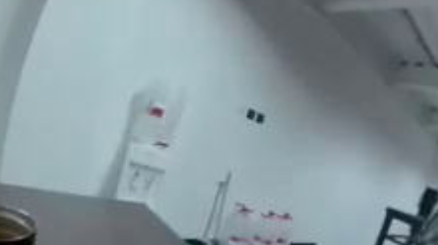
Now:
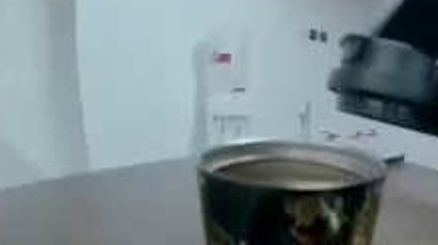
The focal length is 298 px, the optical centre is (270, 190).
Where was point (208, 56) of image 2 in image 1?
[143, 106]
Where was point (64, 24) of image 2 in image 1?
[25, 32]
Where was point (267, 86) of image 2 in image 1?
[194, 148]
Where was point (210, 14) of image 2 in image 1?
[159, 68]
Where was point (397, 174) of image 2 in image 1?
out of view
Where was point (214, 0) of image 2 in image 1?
[167, 57]
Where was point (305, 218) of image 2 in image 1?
out of view
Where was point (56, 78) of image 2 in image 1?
out of view
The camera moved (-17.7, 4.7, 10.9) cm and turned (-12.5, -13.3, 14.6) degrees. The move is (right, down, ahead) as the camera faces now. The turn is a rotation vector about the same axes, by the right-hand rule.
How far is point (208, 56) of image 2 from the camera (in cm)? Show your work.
In image 1: (143, 106)
Lens distortion: too large to triangulate
Depth ≈ 172.3 cm
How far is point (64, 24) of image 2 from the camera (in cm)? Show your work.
In image 1: (25, 32)
Lens distortion: too large to triangulate
Depth ≈ 131.2 cm
